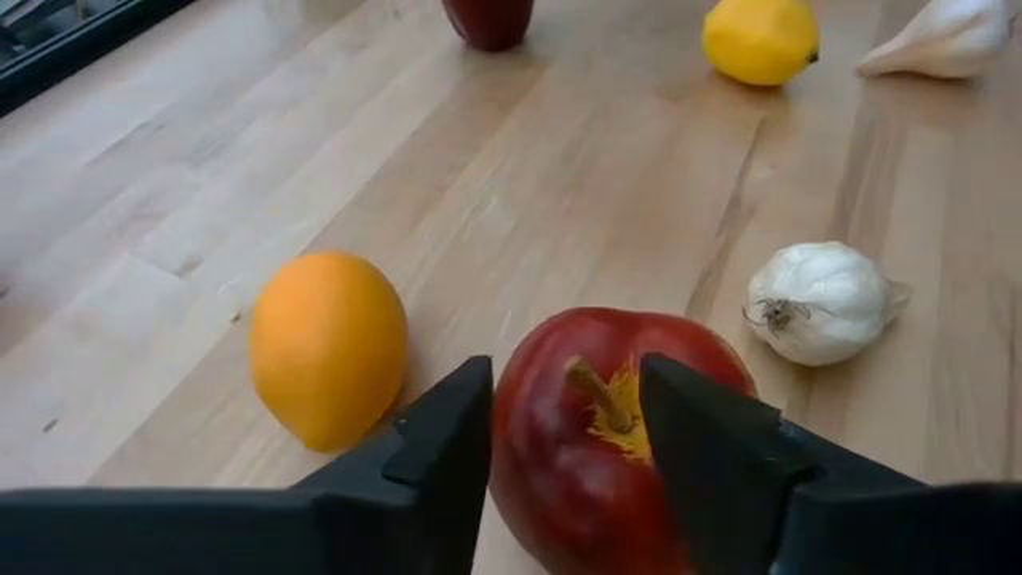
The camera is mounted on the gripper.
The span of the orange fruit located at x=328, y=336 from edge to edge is 6.1 cm.
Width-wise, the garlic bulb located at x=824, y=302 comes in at 4.4 cm.
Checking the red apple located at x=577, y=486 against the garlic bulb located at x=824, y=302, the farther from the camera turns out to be the garlic bulb.
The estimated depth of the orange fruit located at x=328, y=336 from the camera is 17.4 cm.
